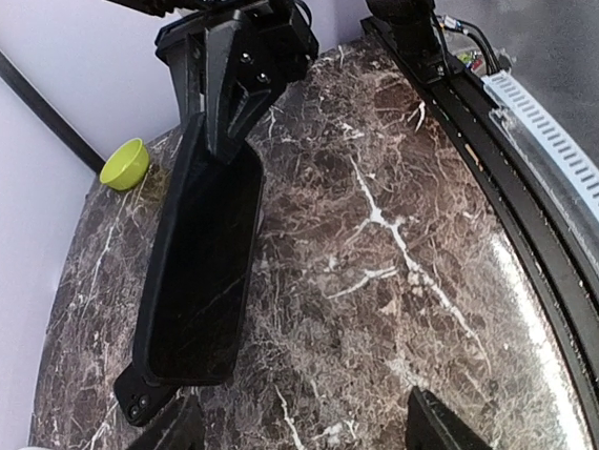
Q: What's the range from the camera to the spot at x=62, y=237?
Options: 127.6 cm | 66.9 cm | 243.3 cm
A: 66.9 cm
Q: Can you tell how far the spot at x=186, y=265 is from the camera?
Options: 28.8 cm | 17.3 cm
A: 17.3 cm
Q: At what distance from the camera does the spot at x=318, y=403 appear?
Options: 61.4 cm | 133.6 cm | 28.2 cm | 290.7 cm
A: 28.2 cm
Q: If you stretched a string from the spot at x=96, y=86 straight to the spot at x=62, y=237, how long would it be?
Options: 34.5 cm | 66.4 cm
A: 34.5 cm
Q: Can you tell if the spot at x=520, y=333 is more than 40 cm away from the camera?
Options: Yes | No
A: No
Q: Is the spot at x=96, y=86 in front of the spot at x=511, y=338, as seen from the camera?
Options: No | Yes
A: No
